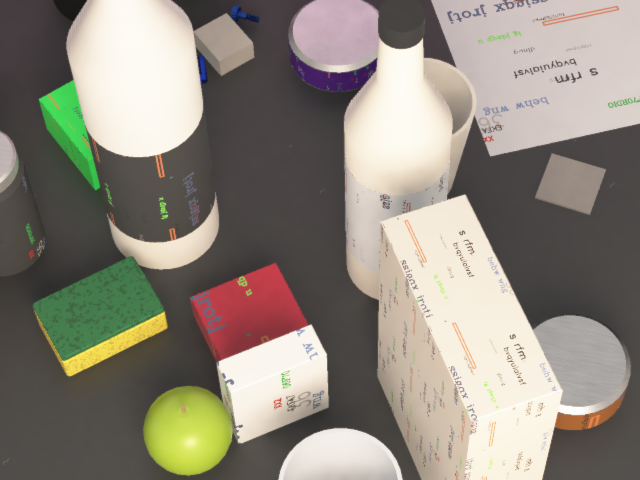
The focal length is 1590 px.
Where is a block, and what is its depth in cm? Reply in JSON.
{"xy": [223, 44], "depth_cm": 136.9}
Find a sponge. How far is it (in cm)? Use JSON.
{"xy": [100, 315], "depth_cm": 121.4}
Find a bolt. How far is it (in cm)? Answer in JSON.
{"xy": [242, 15], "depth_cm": 139.9}
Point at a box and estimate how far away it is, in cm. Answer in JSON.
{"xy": [460, 351], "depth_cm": 97.8}
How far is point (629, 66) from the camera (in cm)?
137.1
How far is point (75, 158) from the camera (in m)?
1.31
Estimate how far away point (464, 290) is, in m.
1.00
